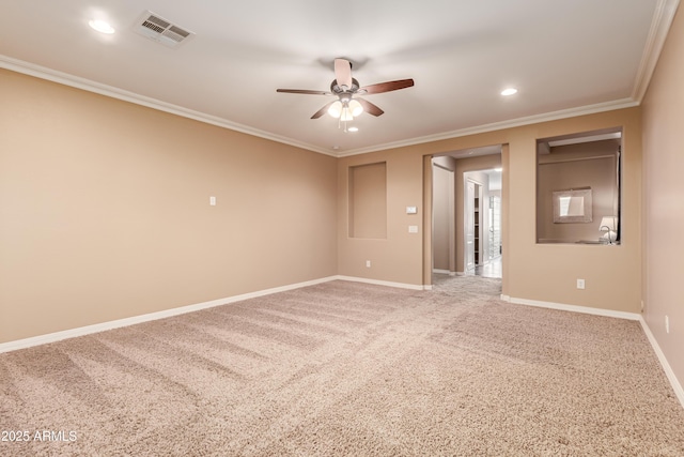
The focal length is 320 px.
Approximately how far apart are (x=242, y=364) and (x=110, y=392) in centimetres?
87

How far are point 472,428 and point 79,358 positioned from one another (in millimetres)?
3118

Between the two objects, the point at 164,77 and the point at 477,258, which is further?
the point at 477,258

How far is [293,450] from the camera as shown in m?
1.62

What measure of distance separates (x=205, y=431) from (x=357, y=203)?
534 cm

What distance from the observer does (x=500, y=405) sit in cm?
200

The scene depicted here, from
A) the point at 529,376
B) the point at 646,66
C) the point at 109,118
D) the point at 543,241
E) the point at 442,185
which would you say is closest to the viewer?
the point at 529,376

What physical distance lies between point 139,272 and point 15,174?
144 cm

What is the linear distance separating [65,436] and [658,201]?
4.51 meters

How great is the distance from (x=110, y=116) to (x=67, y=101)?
37cm

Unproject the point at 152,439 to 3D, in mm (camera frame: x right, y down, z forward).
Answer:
(-999, 1108, 1694)

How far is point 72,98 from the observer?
3303 millimetres

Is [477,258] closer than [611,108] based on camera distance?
No

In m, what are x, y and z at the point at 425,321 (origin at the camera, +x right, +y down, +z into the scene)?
(0.98, 1.09, 3.76)

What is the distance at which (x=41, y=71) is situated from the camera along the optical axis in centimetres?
307

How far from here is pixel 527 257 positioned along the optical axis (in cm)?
454

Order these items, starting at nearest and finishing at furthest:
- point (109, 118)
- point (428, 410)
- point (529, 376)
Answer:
point (428, 410)
point (529, 376)
point (109, 118)

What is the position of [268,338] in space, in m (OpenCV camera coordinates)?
(-0.73, 1.09, 3.19)

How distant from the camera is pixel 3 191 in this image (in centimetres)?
291

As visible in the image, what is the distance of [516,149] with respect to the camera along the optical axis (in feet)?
15.2

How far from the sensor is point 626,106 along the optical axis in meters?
3.88

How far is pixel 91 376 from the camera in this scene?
2.42 meters

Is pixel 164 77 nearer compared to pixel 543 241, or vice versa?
pixel 164 77
